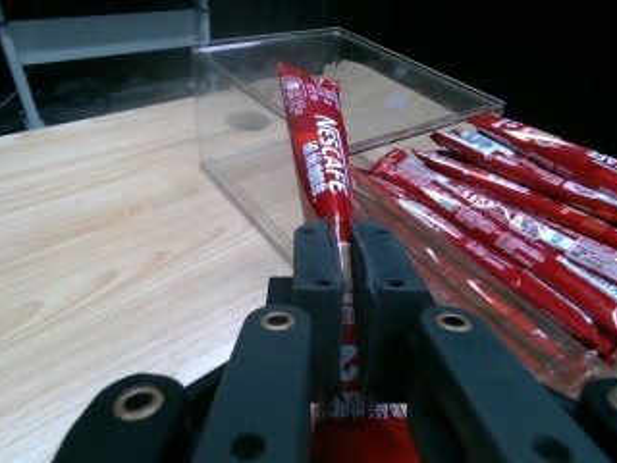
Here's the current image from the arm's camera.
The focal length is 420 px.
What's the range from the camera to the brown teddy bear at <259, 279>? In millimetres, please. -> no brown teddy bear in view
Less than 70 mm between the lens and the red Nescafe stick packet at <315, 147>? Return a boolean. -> false
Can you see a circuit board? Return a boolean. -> false
